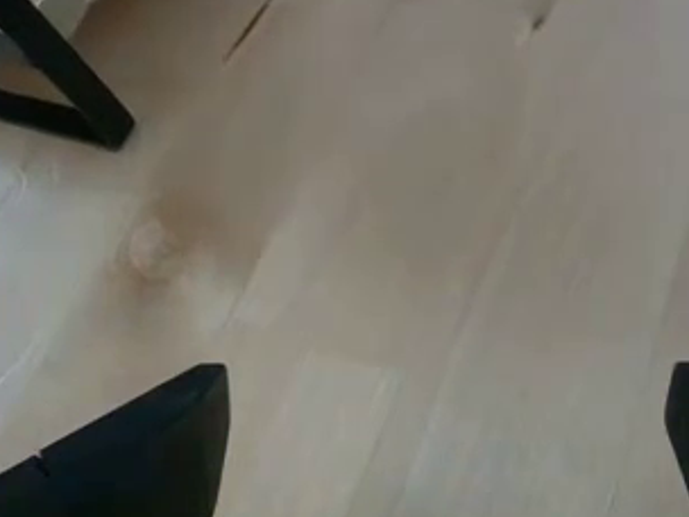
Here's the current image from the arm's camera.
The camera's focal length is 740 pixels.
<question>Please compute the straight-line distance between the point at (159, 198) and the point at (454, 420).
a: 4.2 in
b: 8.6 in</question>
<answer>a</answer>
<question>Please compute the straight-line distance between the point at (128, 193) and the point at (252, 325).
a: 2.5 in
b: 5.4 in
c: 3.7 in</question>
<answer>a</answer>
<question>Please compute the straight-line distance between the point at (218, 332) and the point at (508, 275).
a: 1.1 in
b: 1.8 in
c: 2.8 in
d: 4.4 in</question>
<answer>c</answer>
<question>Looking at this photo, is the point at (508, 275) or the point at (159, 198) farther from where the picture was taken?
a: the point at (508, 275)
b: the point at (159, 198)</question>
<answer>b</answer>
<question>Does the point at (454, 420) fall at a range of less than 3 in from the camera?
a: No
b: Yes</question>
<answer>a</answer>
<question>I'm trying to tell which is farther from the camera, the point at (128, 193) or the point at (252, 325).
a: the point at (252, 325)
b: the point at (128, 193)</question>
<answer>b</answer>
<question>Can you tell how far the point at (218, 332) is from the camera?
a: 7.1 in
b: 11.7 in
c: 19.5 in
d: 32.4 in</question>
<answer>a</answer>
